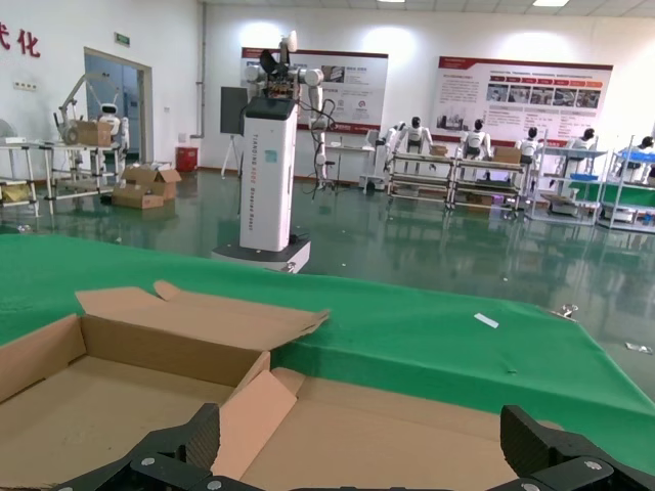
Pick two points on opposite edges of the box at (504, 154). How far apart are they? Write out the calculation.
Real span ≈ 34.1 cm
Edge pixels: (495, 154), (520, 156)
Span in pixels = √((520 − 495)² + (156 − 154)²) = 25 px
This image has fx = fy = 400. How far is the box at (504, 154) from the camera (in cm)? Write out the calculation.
Depth = focal length × real span ÷ span in pixels = 400 × 34.1 ÷ 25 = 545.6 cm
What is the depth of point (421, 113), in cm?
631.3
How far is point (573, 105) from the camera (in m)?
5.878
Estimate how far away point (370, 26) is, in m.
6.144
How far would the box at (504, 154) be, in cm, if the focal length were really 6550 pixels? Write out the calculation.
Depth = focal length × real span ÷ span in pixels = 6550 × 34.1 ÷ 25 = 8934.2 cm
